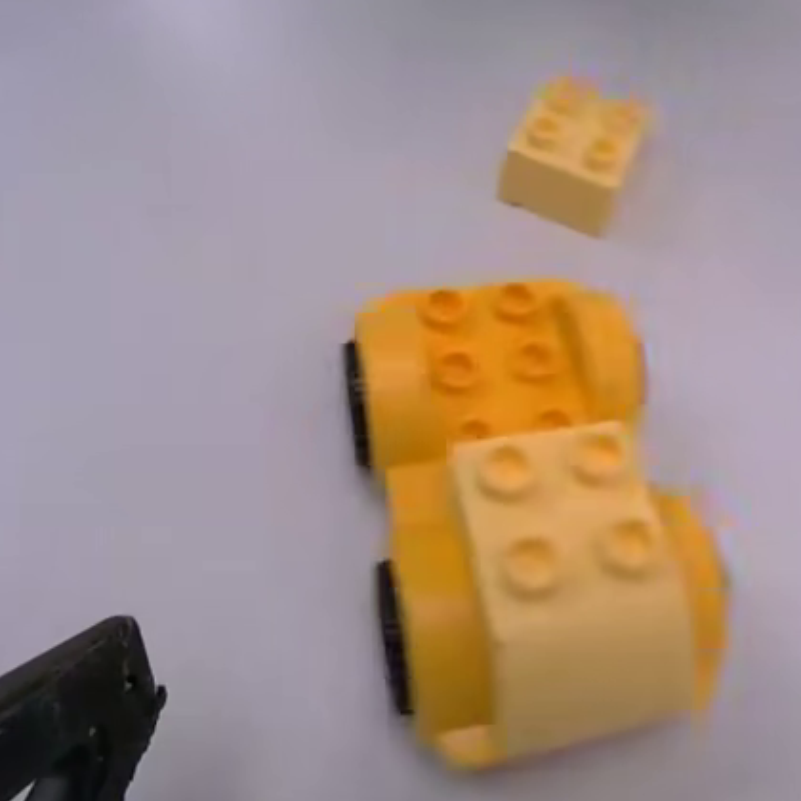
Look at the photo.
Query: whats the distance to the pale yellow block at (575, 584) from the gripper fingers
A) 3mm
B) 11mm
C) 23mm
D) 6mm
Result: C
